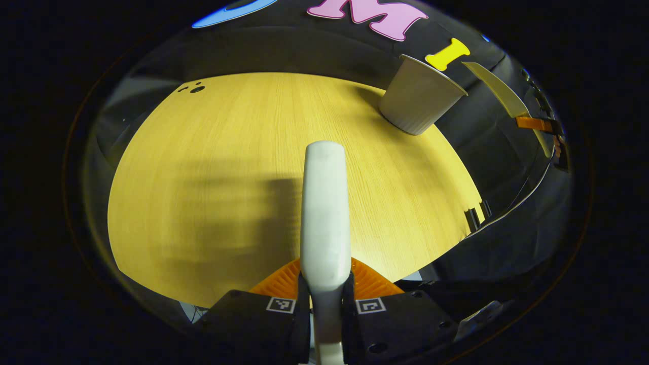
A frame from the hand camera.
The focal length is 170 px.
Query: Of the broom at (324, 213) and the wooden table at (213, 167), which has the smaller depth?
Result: broom
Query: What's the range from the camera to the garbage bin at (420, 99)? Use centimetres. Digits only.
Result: 31.7
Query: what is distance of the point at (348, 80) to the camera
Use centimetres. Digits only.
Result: 54.7
